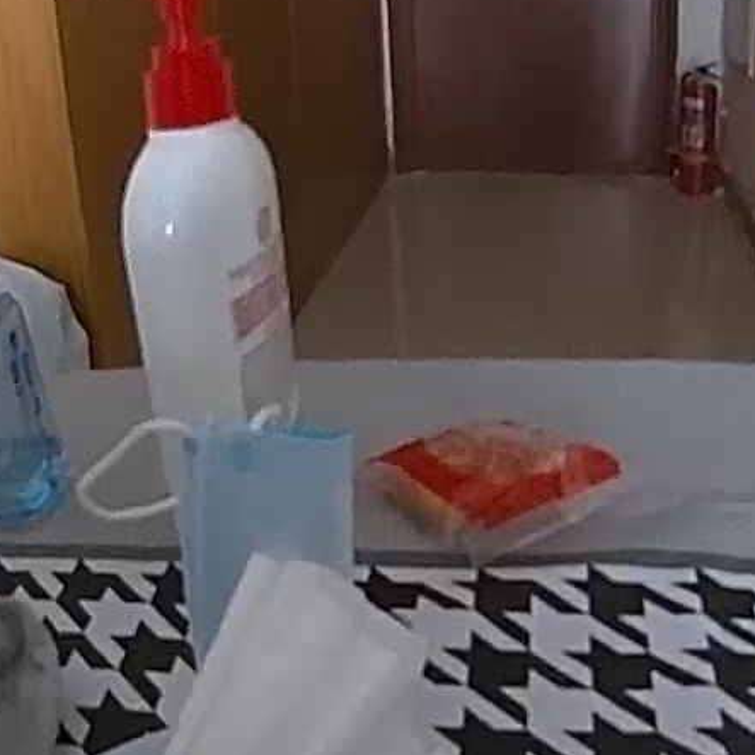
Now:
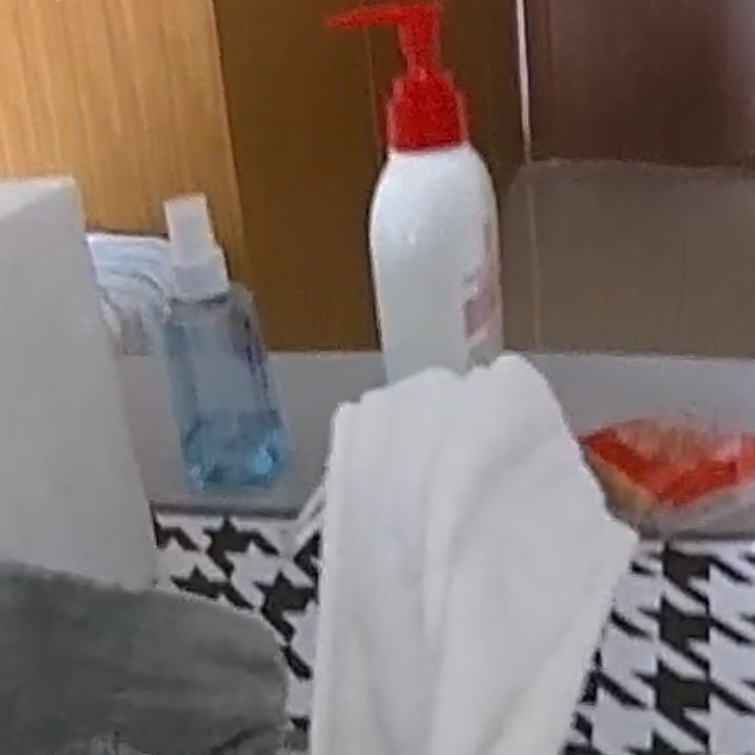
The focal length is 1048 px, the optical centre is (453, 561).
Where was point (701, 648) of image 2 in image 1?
[517, 694]
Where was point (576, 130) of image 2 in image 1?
[441, 141]
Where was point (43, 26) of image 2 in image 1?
out of view
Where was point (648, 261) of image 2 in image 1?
[513, 272]
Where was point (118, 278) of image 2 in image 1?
out of view
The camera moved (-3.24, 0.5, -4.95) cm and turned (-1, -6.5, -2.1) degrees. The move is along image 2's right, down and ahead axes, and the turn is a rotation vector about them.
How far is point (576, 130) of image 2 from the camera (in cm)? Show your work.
Same point in image 1: (441, 141)
Lens distortion: too large to triangulate
Estimated depth ≈ 357.6 cm
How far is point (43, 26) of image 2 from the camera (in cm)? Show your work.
Same point in image 1: out of view, so can't triangulate
Estimated depth ≈ 129.6 cm
